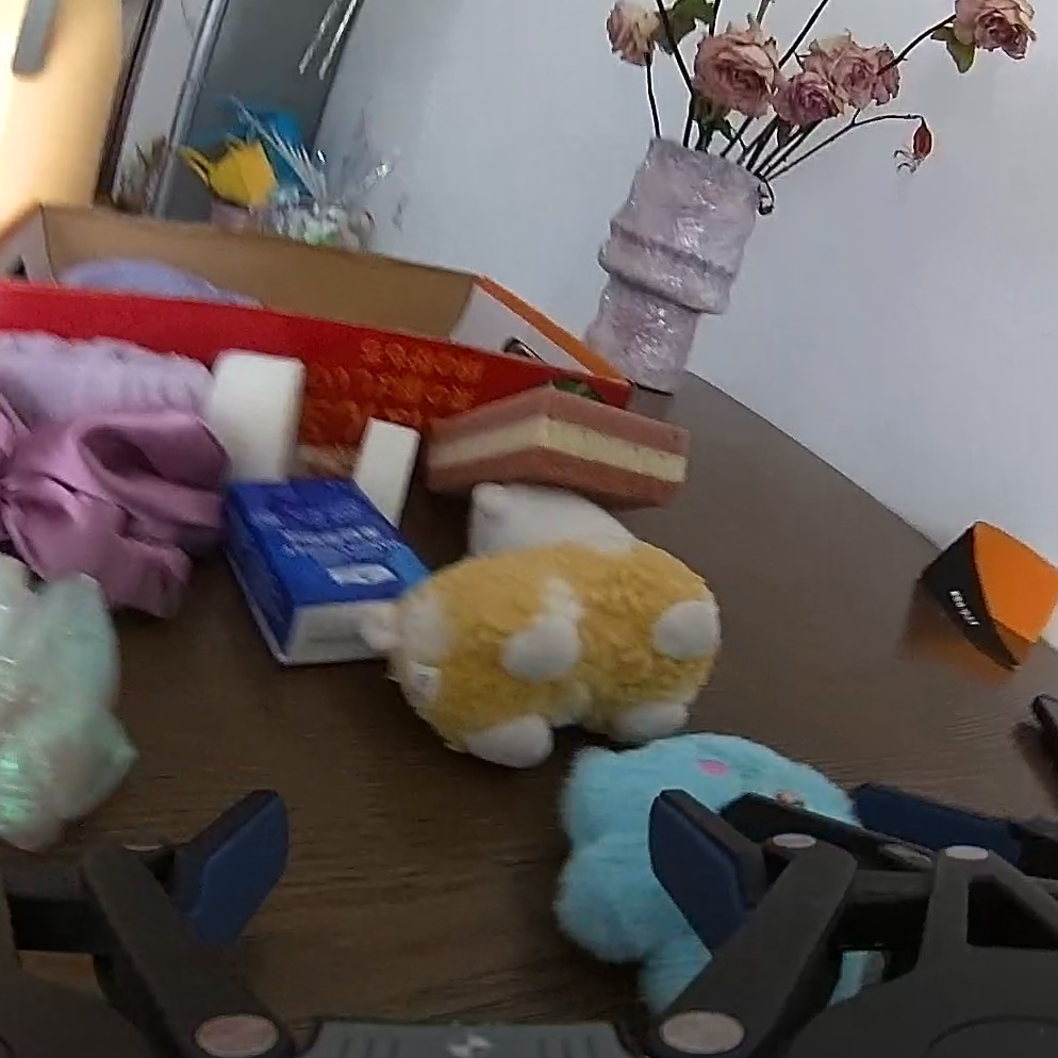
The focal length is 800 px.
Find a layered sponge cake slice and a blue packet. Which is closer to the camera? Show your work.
Layered sponge cake slice: at (559, 450), depth ≈ 28.6 cm
Blue packet: at (319, 557), depth ≈ 24.8 cm
Compare the depths: 24.8 < 28.6
Closer to the camera: blue packet
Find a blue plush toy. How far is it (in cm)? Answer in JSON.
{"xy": [608, 877], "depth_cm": 17.4}
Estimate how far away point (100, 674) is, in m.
0.162
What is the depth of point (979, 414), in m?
0.625
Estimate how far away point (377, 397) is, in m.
0.350
